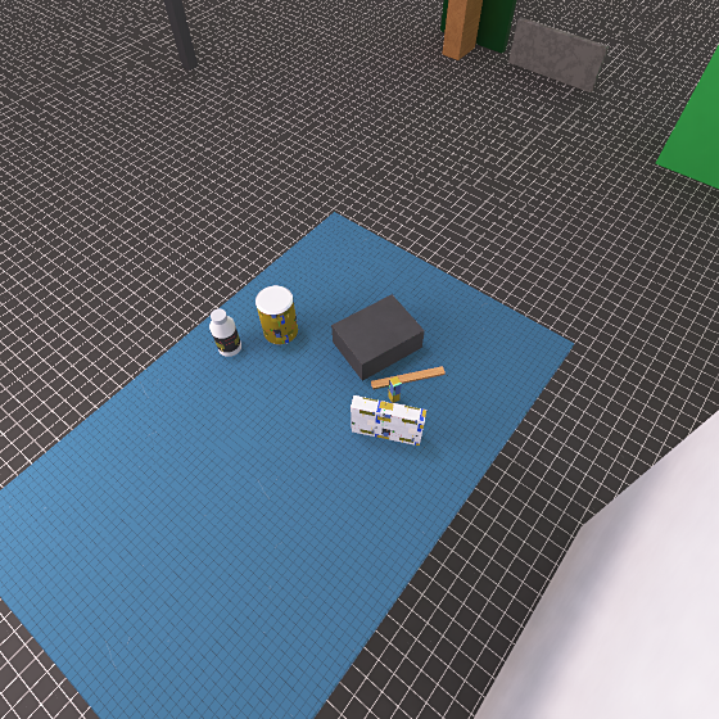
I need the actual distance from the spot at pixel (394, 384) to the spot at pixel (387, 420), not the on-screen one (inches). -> around 3.3 in
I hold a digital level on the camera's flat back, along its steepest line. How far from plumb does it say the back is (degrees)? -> around 57 deg
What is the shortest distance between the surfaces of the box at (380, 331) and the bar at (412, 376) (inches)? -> around 0.5 in
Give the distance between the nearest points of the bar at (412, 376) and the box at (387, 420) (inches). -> around 2.9 in
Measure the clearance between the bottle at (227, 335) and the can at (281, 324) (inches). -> around 2.0 in
